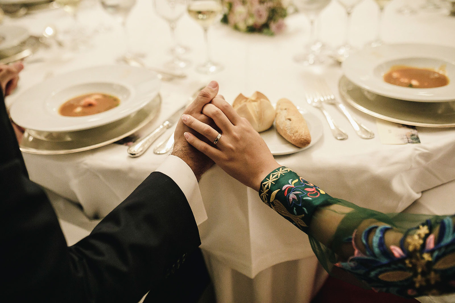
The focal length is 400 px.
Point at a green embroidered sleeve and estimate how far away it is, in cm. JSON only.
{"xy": [292, 196], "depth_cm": 63.1}
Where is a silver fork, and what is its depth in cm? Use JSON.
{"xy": [344, 110], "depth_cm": 78.6}
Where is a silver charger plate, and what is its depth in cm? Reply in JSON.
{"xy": [90, 134], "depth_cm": 77.8}
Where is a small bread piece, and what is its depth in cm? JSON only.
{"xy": [291, 124], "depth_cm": 69.0}
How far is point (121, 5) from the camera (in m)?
1.065
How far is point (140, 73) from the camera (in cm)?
91.3
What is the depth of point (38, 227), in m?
0.519
